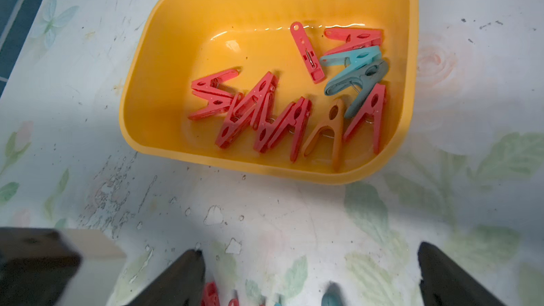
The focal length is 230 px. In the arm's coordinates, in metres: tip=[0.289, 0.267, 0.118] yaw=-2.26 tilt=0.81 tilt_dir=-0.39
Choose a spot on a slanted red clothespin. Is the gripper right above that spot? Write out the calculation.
Slanted red clothespin: at (373, 107)
Going straight down, the gripper lands at: (343, 229)
Error right in the image ≈ 0.032 m
Error up in the image ≈ 0.094 m
Image right, in the arm's axes = (cos(yaw), sin(yaw)) = (cos(-2.26), sin(-2.26)) = (-0.636, -0.772)
Image up, in the arm's axes = (-sin(yaw), cos(yaw)) = (0.772, -0.636)
Move = error right × image right + error up × image up = 0.032 × (-0.636, -0.772) + 0.094 × (0.772, -0.636) = (0.052, -0.084) m
Target = tip + move = (0.289, 0.267) + (0.052, -0.084) = (0.341, 0.183) m
Distance to move = √(0.052² + (-0.084)²) = 0.099 m
Lined up (within 0.02 m)? 0.099 ≥ 0.02, so no
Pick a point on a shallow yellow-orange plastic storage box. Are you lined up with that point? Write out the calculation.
Shallow yellow-orange plastic storage box: at (220, 20)
Going straight down, the gripper lands at: (343, 229)
Error right in the image ≈ -0.128 m
Error up in the image ≈ 0.204 m
Image right, in the arm's axes = (cos(yaw), sin(yaw)) = (cos(-2.26), sin(-2.26)) = (-0.636, -0.772)
Image up, in the arm's axes = (-sin(yaw), cos(yaw)) = (0.772, -0.636)
Move = error right × image right + error up × image up = -0.128 × (-0.636, -0.772) + 0.204 × (0.772, -0.636) = (0.239, -0.031) m
Target = tip + move = (0.289, 0.267) + (0.239, -0.031) = (0.528, 0.236) m
Distance to move = √(0.239² + (-0.031)²) = 0.241 m
Lined up (within 0.02 m)? 0.241 ≥ 0.02, so no
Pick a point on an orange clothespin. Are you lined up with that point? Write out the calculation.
Orange clothespin: at (332, 122)
Going straight down, the gripper lands at: (343, 229)
Error right in the image ≈ -0.004 m
Error up in the image ≈ 0.082 m
Image right, in the arm's axes = (cos(yaw), sin(yaw)) = (cos(-2.26), sin(-2.26)) = (-0.636, -0.772)
Image up, in the arm's axes = (-sin(yaw), cos(yaw)) = (0.772, -0.636)
Move = error right × image right + error up × image up = -0.004 × (-0.636, -0.772) + 0.082 × (0.772, -0.636) = (0.066, -0.049) m
Target = tip + move = (0.289, 0.267) + (0.066, -0.049) = (0.355, 0.218) m
Distance to move = √(0.066² + (-0.049)²) = 0.082 m
Lined up (within 0.02 m)? 0.082 ≥ 0.02, so no
